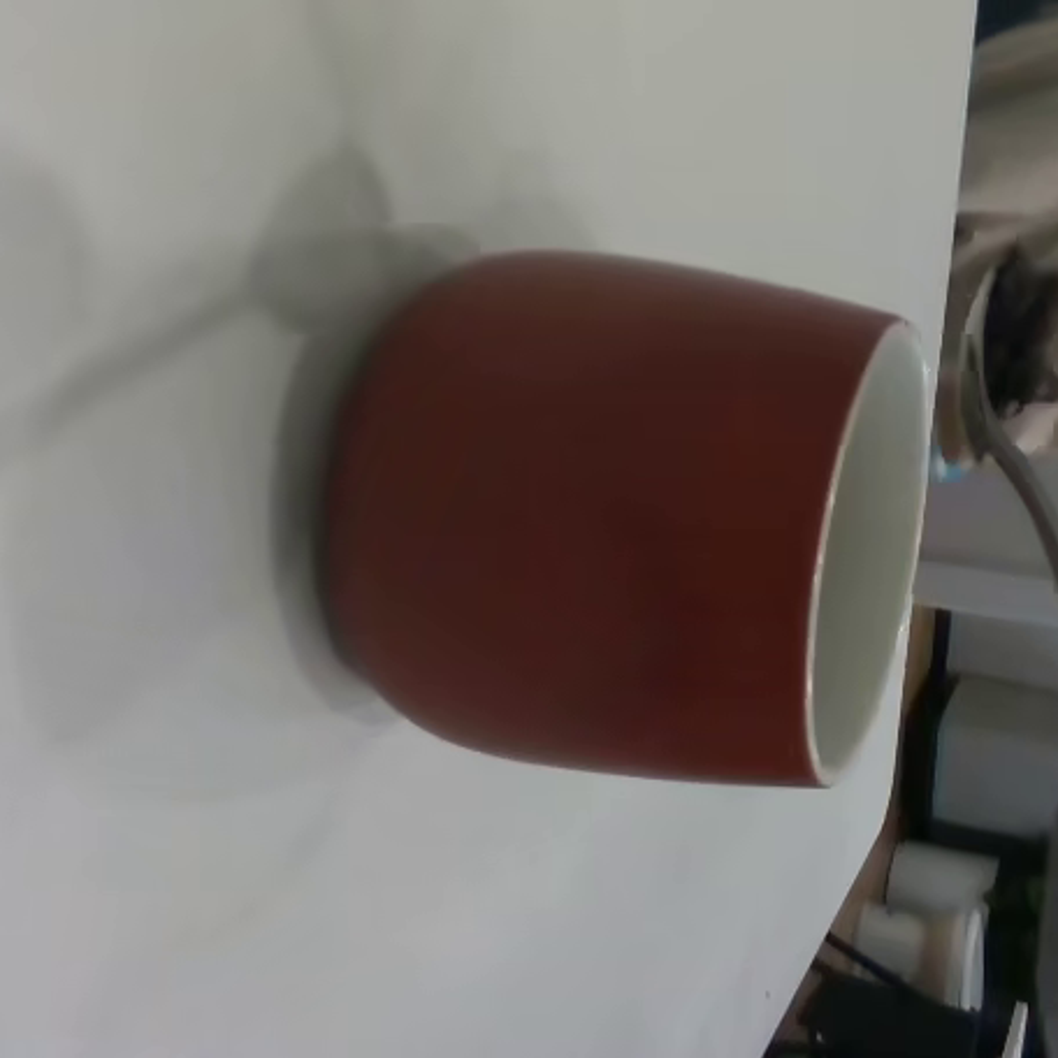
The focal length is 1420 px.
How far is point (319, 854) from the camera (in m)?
0.27
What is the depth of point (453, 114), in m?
0.27
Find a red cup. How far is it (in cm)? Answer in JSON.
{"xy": [627, 488], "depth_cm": 22.2}
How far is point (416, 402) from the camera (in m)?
0.23
